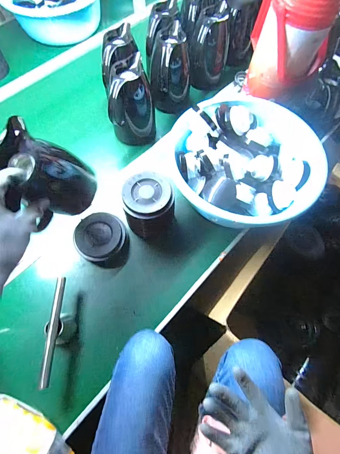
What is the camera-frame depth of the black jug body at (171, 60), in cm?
74.3
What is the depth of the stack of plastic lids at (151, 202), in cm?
60.1
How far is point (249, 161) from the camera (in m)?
0.56
